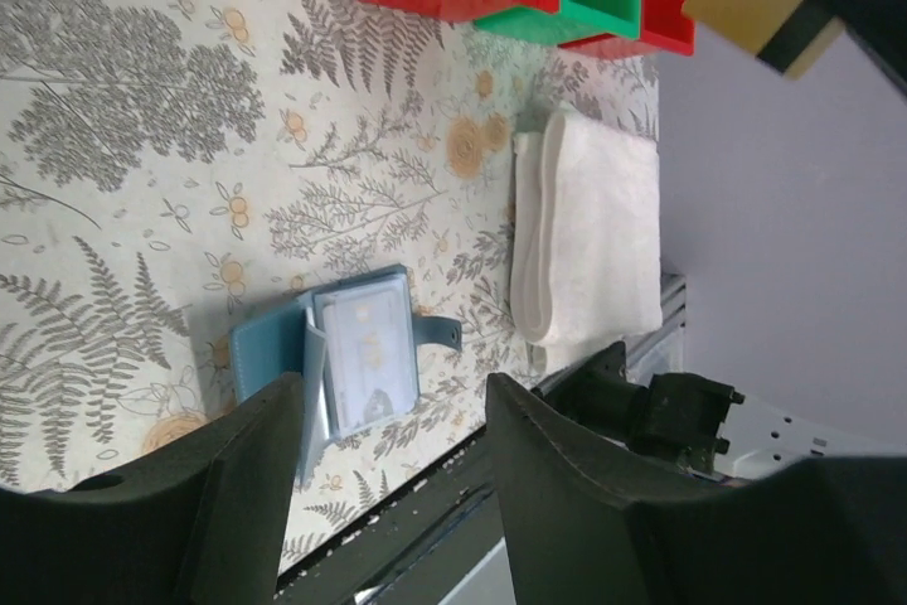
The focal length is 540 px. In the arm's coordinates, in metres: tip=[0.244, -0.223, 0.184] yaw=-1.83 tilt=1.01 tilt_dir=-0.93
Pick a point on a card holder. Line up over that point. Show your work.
Card holder: at (281, 340)
Where the gripper would land: (154, 309)
Gap right in the image ≈ 0.056 m
Gap up in the image ≈ -0.019 m
Image right, in the arm's axes = (cos(yaw), sin(yaw)) = (cos(-1.83), sin(-1.83)) = (-0.256, -0.967)
Image up, in the arm's axes = (-sin(yaw), cos(yaw)) = (0.967, -0.256)
Move = gap right · image right + gap up · image up = 0.056 · (-0.256, -0.967) + (-0.019) · (0.967, -0.256) = (-0.033, -0.049) m
Goal = tip + move = (0.244, -0.223) + (-0.033, -0.049) = (0.211, -0.272) m
Distance to move = √((-0.033)² + (-0.049)²) = 0.059 m
Lined up to begin with (within 0.02 m)? 0.059 ≥ 0.02, so no
